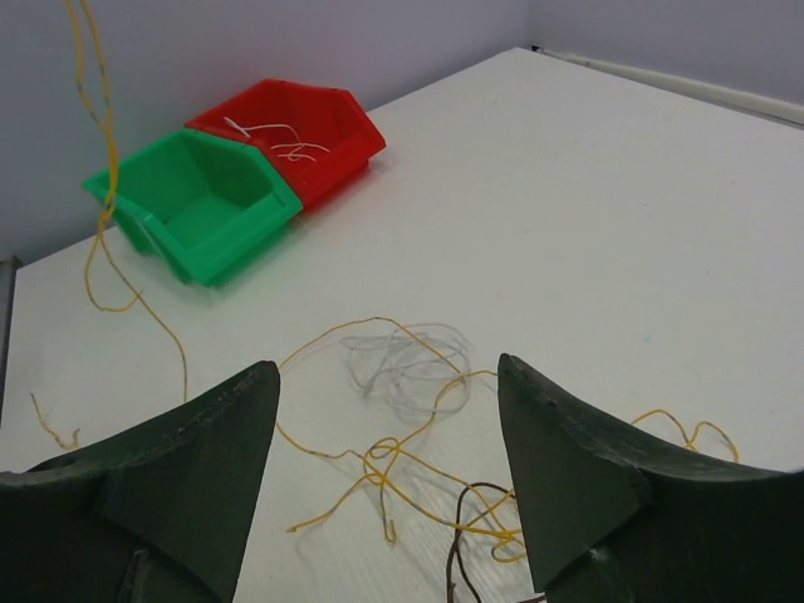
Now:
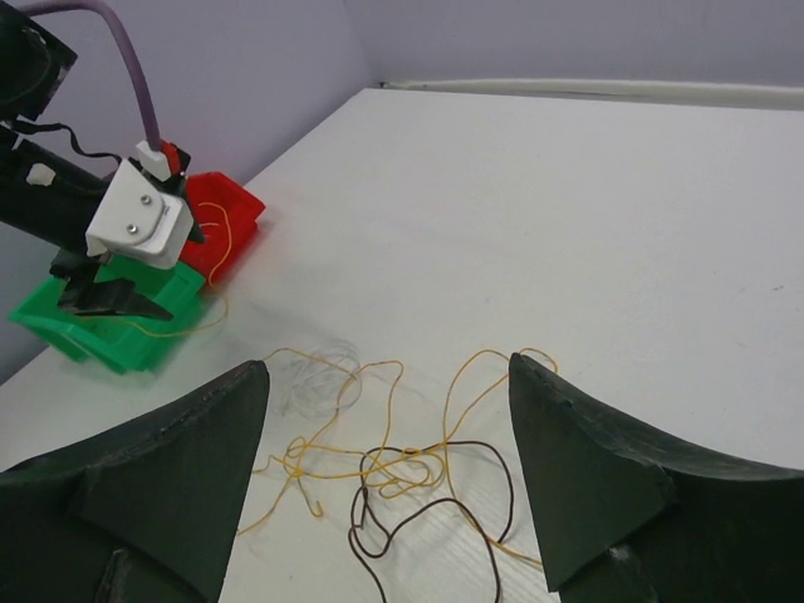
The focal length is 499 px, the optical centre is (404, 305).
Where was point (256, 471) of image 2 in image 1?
[323, 455]
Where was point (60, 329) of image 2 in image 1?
[137, 215]
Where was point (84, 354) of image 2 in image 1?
[152, 249]
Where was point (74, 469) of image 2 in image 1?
on the gripper
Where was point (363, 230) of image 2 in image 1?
[497, 206]
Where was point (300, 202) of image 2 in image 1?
[424, 152]
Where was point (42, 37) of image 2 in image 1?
moved
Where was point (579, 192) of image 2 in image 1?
[787, 243]
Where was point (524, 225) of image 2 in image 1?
[707, 261]
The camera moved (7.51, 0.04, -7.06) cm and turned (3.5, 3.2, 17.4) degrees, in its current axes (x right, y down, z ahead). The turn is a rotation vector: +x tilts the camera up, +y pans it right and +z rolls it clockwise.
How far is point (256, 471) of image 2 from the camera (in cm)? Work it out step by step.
In image 1: (323, 455)
Lens distortion: small
Without the rotation = (323, 455) rotated by (-3.5, -3.2, -17.4) degrees = (347, 512)
Parallax in x = 347 - 256 = 91 px
Pixels from centre = 347 - 404 = -57 px
Depth = (focal length · move right - pixels from centre · move ahead) / parallax = (499 · 7.51 - (-57) · (-7.06)) / 91 = (3747.49 - 402.42) / 91 = 3345.07 / 91 = 36.8 cm
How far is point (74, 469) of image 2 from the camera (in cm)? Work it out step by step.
In image 1: it moves with the camera, so can't triangulate
Depth ≈ 7.0 cm
